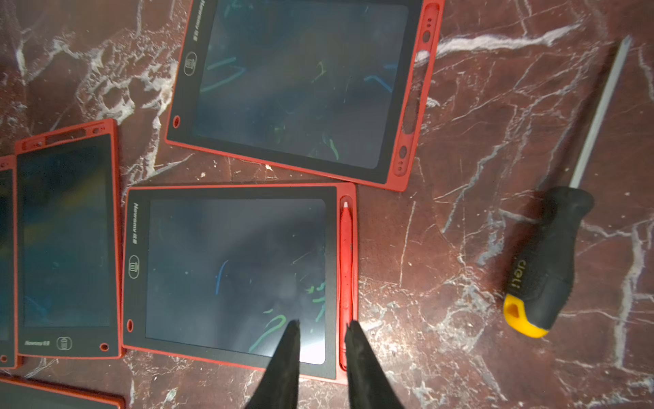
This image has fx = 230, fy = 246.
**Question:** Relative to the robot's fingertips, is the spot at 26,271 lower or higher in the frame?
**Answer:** Higher

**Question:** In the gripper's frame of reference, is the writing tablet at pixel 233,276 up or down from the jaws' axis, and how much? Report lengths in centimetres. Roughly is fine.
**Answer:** down: 6

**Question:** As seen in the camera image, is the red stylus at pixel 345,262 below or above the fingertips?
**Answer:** Above

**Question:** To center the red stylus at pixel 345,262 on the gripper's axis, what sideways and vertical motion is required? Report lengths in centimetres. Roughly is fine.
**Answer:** right: 2, then down: 3

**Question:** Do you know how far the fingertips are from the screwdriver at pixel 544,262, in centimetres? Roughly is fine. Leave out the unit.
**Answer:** 14

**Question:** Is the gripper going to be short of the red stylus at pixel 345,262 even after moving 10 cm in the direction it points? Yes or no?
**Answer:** No

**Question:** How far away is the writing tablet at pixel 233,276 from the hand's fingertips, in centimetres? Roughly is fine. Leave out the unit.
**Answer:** 13

